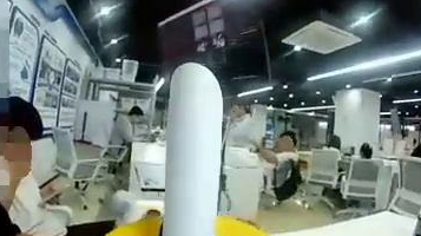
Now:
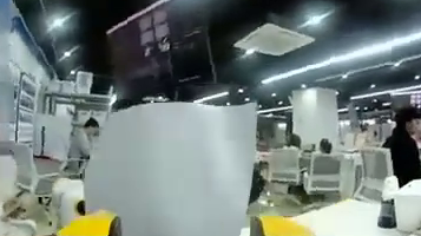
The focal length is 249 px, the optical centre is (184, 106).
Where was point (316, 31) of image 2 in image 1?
[363, 31]
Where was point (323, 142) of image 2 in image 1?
[364, 146]
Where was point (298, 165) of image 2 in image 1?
[337, 168]
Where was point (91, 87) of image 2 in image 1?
[136, 76]
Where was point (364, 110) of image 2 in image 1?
[406, 115]
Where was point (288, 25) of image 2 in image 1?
[335, 23]
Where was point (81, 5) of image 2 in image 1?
out of view
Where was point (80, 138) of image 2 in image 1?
[123, 125]
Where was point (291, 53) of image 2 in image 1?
[338, 52]
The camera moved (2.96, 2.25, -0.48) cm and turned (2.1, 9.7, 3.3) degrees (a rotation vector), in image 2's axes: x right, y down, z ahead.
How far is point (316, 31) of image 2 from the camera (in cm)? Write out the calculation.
In image 1: (363, 31)
Lens distortion: too large to triangulate
Estimated depth ≈ 321.6 cm
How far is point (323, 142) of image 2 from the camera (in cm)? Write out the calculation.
In image 1: (364, 146)
Lens distortion: too large to triangulate
Estimated depth ≈ 275.5 cm
